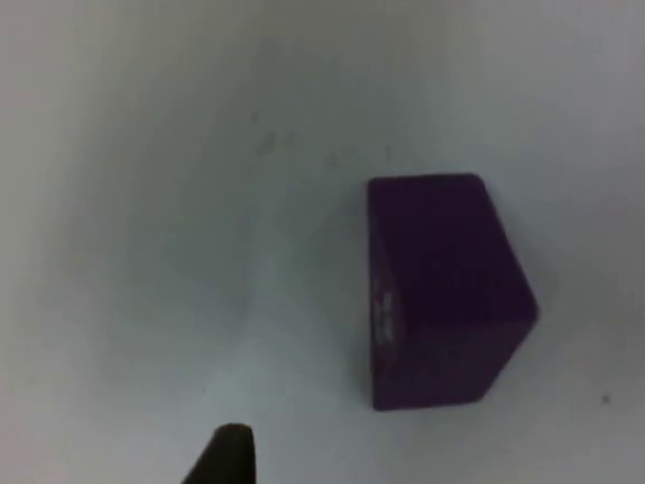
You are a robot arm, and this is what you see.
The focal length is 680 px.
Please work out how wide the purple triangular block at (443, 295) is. 37 mm.
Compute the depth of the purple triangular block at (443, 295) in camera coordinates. 141 mm.
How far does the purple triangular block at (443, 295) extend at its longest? 56 mm.
